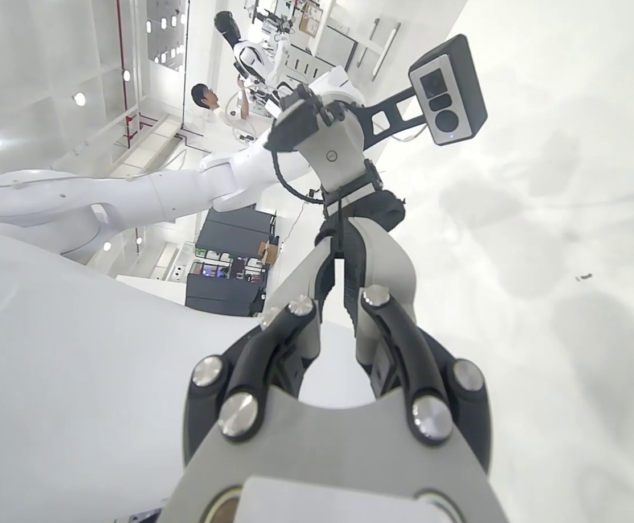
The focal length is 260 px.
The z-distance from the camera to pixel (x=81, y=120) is 486.5 centimeters.
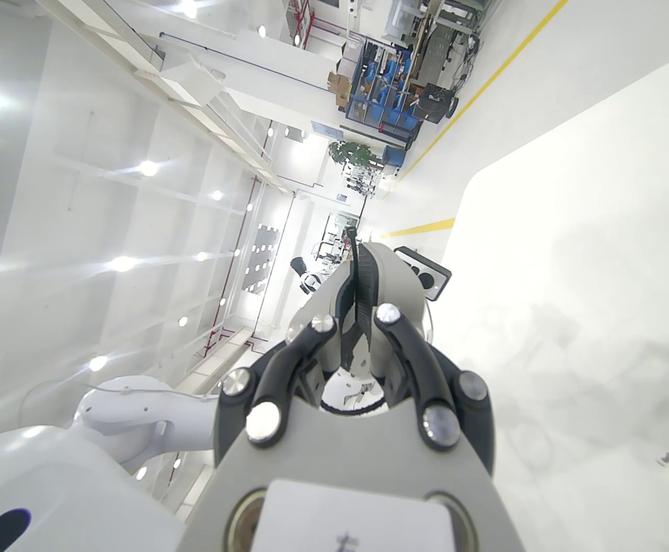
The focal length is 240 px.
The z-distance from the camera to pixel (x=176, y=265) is 505.0 centimeters.
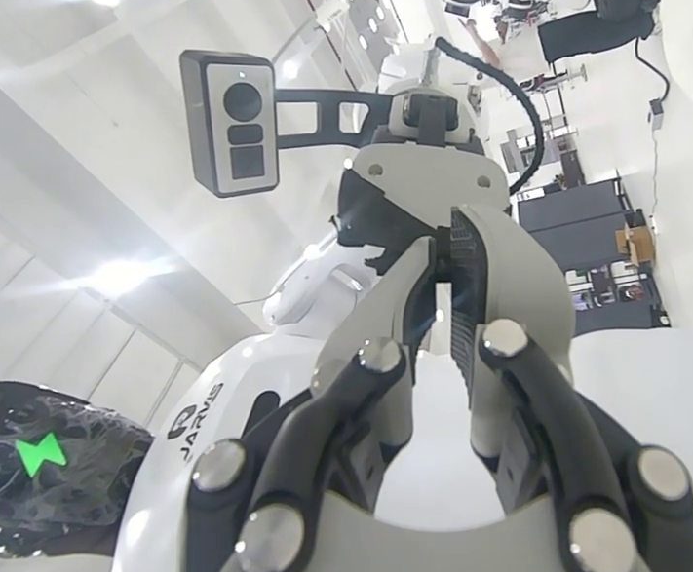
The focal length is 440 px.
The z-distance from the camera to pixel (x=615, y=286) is 431.2 centimeters.
